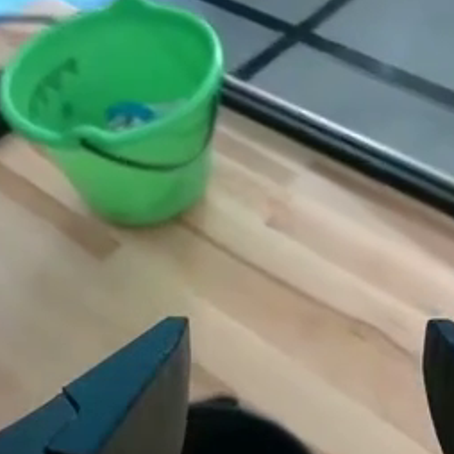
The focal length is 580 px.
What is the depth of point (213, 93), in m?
0.415
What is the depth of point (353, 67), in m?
1.950
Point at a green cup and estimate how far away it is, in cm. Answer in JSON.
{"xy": [129, 52], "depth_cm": 49.8}
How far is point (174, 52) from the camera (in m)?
0.490
